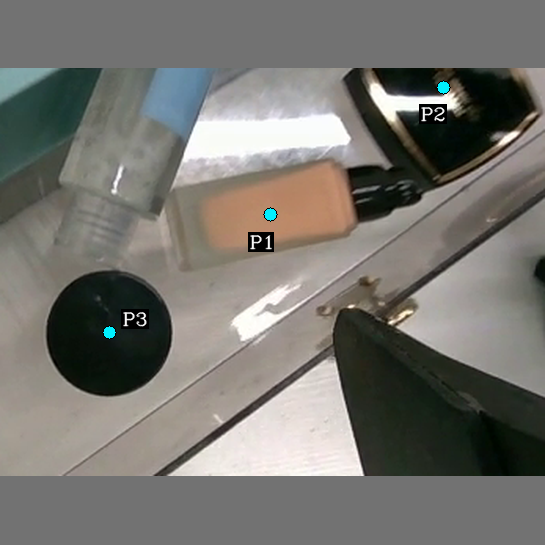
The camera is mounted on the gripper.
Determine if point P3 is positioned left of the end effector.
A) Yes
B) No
A
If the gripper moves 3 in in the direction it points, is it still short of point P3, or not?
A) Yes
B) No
B
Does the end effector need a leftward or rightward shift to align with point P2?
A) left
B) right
B
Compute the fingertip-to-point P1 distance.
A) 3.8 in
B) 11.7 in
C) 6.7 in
A
